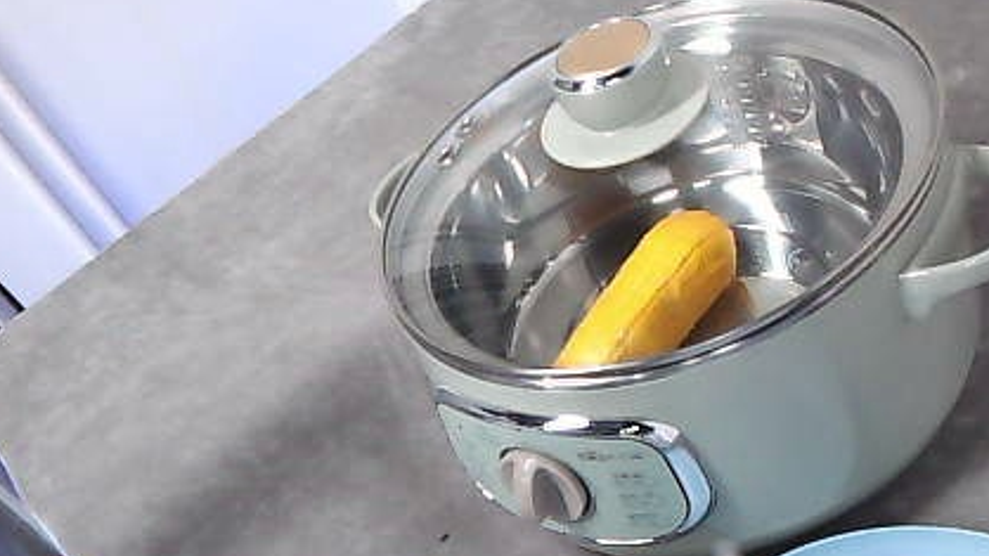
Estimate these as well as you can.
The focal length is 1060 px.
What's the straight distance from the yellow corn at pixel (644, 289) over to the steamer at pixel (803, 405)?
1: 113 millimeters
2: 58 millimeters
1
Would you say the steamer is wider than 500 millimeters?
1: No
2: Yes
1
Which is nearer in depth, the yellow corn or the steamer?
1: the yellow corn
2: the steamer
2
